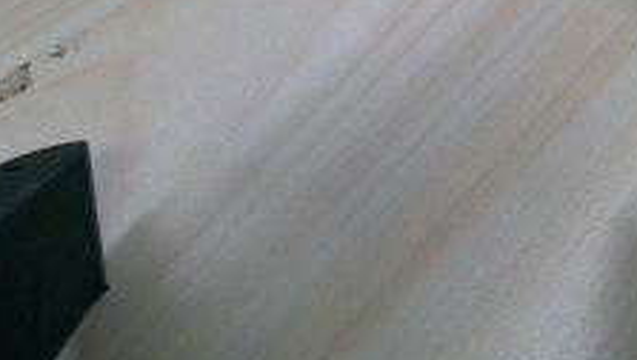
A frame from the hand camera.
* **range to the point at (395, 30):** 116 mm
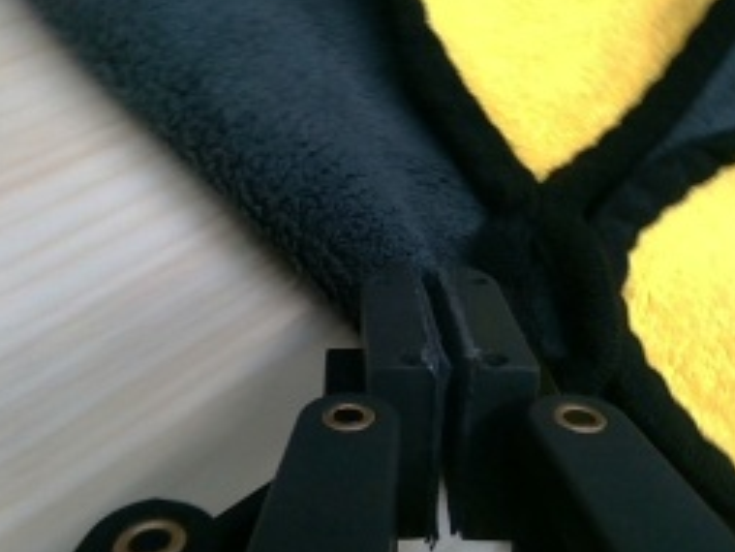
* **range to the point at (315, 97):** 123 mm
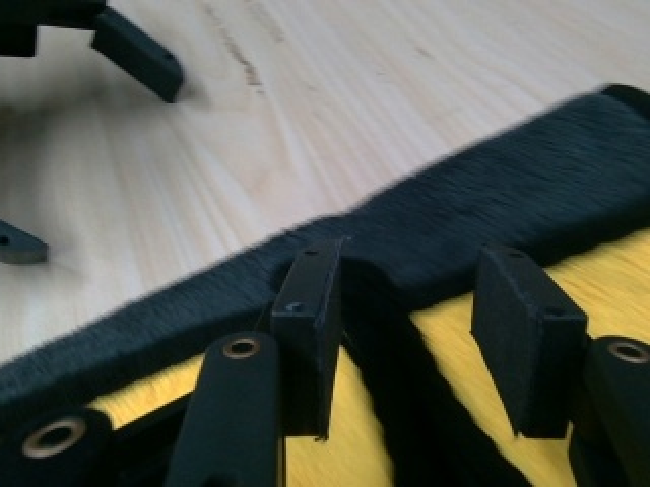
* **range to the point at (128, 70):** 215 mm
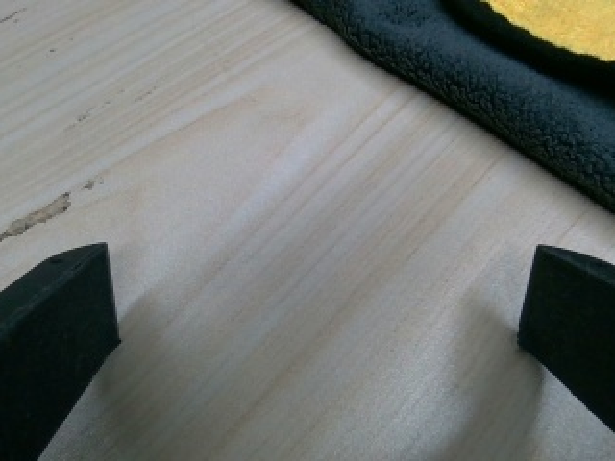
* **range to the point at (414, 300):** 103 mm
